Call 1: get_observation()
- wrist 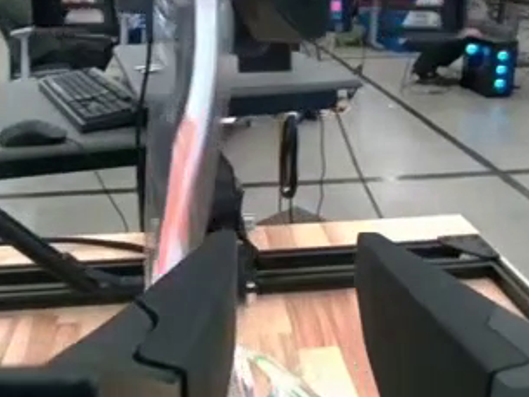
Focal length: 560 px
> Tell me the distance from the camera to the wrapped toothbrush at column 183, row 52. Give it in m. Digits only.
0.14
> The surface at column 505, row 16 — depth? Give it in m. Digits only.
5.27
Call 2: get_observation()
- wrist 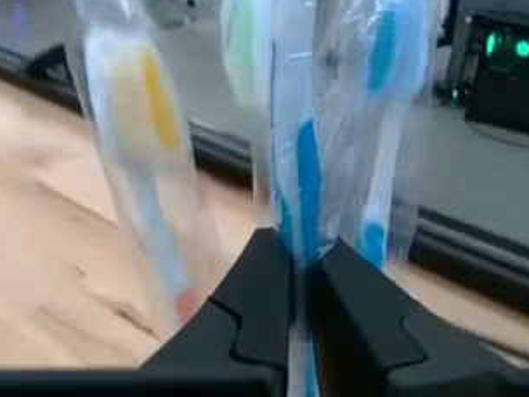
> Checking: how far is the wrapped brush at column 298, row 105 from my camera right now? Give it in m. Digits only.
0.09
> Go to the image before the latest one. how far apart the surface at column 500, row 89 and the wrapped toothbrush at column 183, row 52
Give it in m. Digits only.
5.10
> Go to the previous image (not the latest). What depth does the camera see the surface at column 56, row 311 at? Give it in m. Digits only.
0.67
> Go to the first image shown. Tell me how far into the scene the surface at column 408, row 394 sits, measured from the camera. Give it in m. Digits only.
0.08
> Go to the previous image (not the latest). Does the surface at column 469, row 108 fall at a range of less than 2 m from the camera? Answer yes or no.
no
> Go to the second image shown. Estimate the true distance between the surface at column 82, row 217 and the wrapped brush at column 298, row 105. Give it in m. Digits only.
0.33
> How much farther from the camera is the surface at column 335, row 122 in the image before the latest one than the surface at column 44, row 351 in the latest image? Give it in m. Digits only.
3.94
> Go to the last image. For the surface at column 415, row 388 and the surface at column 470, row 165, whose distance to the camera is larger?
surface at column 470, row 165
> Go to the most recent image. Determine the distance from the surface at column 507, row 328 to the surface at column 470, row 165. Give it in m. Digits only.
2.18
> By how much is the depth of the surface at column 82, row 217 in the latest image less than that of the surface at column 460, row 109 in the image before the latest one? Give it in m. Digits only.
4.06
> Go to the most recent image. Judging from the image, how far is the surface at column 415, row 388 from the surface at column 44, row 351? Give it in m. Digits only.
0.27
